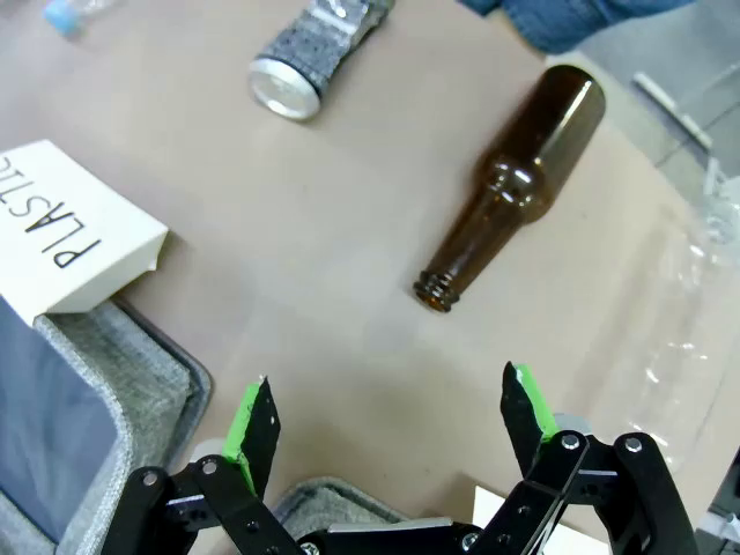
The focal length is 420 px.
**Question:** If I'm looking through this camera, how far away is the point at <227, 235>?
A: 141 mm
B: 250 mm
**Answer:** B

**Question:** I'd like the distance from the camera to the point at <257, 111>.
A: 130 mm
B: 520 mm
C: 260 mm
**Answer:** C

**Question:** Tell me which of the point at <140, 267> and the point at <385, 406> sits nearer to the lens.
A: the point at <140, 267>
B: the point at <385, 406>
**Answer:** A

**Question:** Please tell me whether the point at <315, 34> or the point at <288, 171> is farther from the camera.
A: the point at <315, 34>
B: the point at <288, 171>
**Answer:** B

